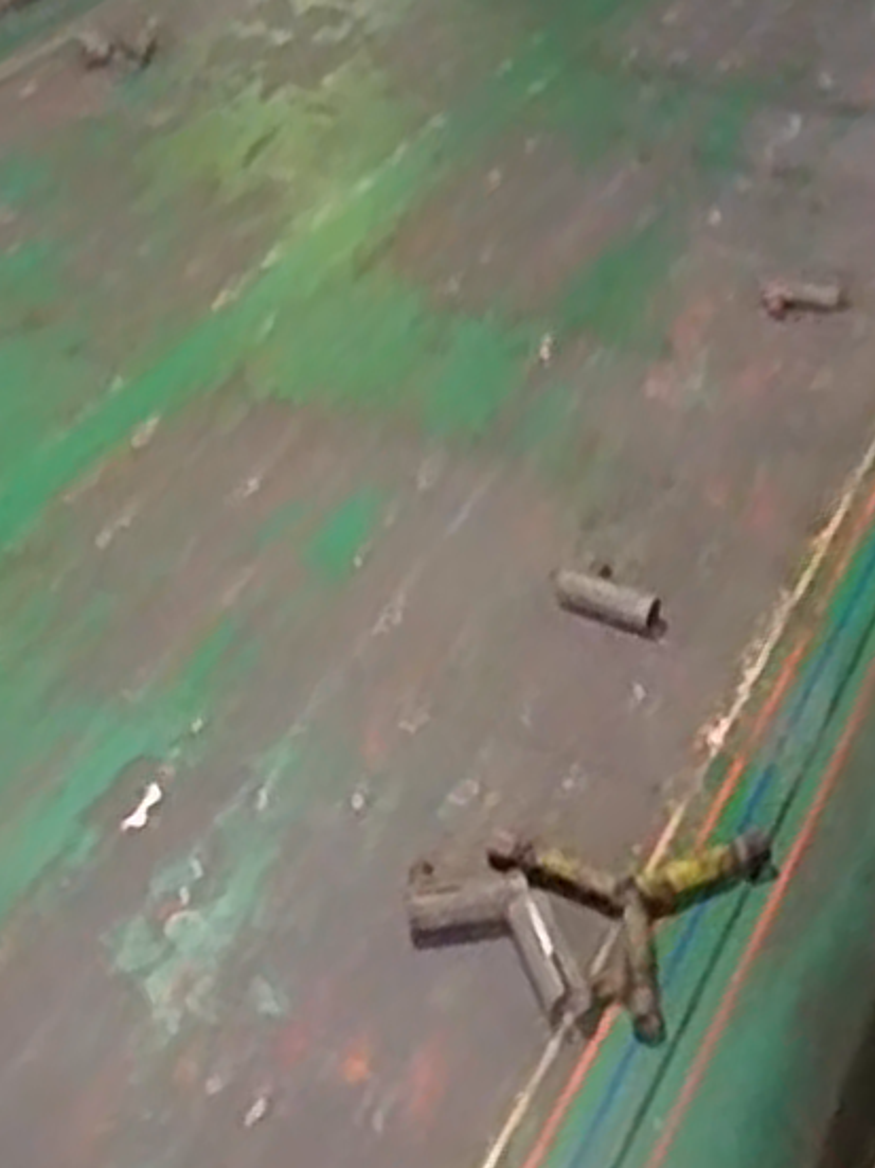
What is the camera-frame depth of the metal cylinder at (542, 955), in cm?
77.4
